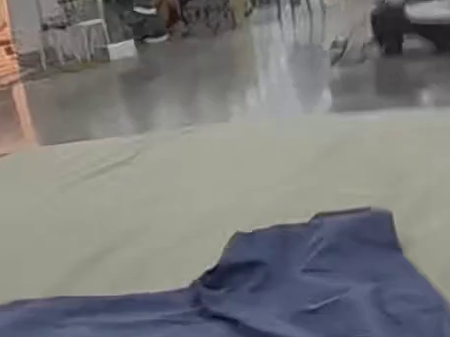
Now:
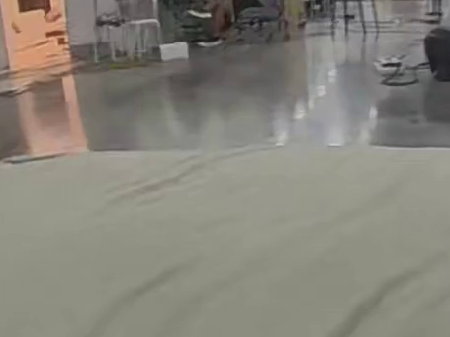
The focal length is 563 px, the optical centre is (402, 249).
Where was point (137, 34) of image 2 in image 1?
[84, 35]
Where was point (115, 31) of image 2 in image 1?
[61, 35]
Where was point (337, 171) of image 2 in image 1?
[280, 138]
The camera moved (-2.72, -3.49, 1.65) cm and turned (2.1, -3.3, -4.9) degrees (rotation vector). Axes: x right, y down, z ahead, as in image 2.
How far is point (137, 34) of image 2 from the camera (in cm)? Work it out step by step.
In image 1: (84, 35)
Lens distortion: too large to triangulate
Depth by eye ~ 571.7 cm
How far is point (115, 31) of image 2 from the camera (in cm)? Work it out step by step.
In image 1: (61, 35)
Lens distortion: too large to triangulate
Depth by eye ~ 581.1 cm
